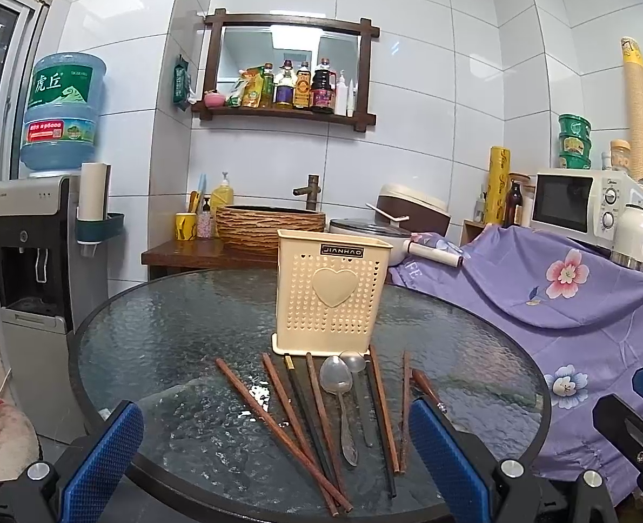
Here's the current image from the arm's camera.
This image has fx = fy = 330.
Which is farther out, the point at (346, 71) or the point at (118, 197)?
The point at (346, 71).
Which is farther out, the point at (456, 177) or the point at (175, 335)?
The point at (456, 177).
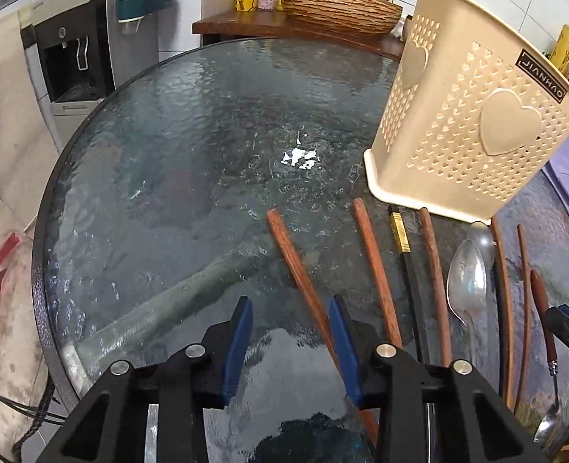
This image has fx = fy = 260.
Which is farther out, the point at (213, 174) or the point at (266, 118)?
The point at (266, 118).
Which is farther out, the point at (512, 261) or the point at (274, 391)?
The point at (512, 261).
